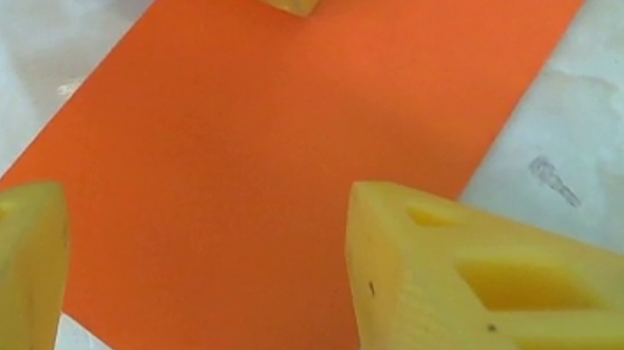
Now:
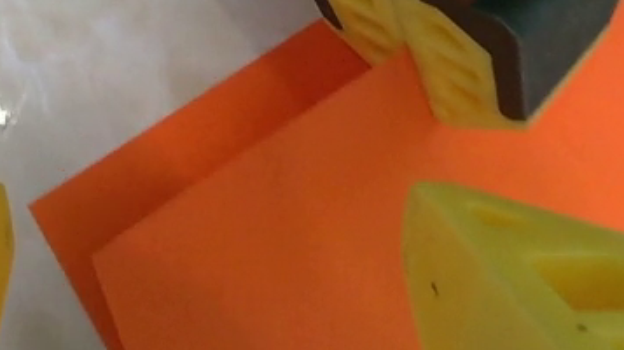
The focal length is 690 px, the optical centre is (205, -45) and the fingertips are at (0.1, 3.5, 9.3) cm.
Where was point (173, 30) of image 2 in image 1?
[12, 27]
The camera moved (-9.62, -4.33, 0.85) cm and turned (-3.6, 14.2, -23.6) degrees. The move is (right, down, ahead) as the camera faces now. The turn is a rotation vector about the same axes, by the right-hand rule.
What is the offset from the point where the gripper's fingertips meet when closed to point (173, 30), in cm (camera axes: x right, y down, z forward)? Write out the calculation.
In image 1: (12, 27)
Lens distortion: small
Corrected for the turn = (12, 27) rotated by (3.6, -14.2, 23.6) degrees = (-191, -140)
Parallax in x = -191 - 173 = -364 px
Pixels from centre = -191 - 205 = -396 px
Depth = (focal length × move right - pixels from centre × move ahead) / parallax = (690 × (-9.62) - (-396) × 0.85) / (-364) = (-6637.8 - (-336.6)) / (-364) = -6301.2 / (-364) = 17.3 cm
Right of the camera = (x - centre x) × depth / focal length = (173 - 205) × 17.3 / 690 = -0.8 cm
Down from the camera = (y - centre y) × depth / focal length = (30 - (-45)) × 17.3 / 690 = 1.9 cm
From the fingertips = (right, down, depth) - fingertips = (-0.8, 1.9, 17.3) - (0.1, 3.5, 9.3) = (-0.9, -1.6, 8.0) cm
If I closed now, would that point be between the fingertips? no
